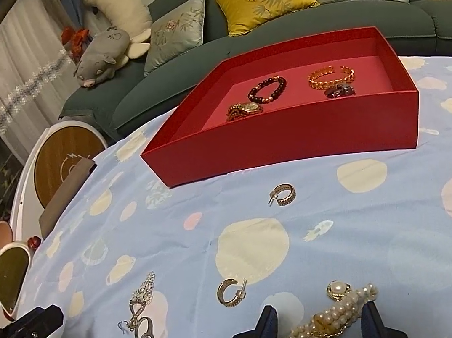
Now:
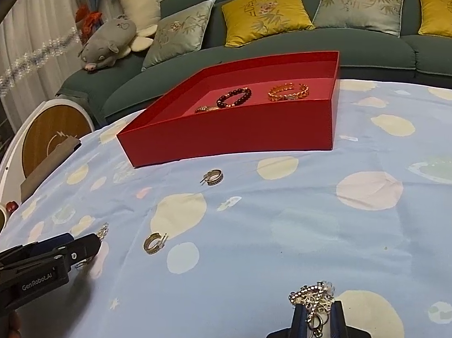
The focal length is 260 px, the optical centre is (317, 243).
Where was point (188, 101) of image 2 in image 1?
[214, 100]
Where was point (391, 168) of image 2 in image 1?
out of view
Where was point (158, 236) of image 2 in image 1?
[233, 281]
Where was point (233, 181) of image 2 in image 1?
[312, 198]
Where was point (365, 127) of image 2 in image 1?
[440, 116]
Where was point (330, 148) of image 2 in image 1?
[415, 145]
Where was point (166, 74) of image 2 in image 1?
[173, 75]
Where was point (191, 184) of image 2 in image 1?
[256, 205]
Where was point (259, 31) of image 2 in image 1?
[261, 15]
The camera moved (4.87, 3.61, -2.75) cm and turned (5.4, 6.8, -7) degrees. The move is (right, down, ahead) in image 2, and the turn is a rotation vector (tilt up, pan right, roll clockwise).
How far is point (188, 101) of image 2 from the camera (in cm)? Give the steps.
Same point in image 1: (214, 100)
Lens distortion: too large to triangulate
Estimated depth ≈ 33.1 cm
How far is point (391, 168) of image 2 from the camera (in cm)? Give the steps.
Same point in image 1: out of view, so can't triangulate
Estimated depth ≈ 19.7 cm
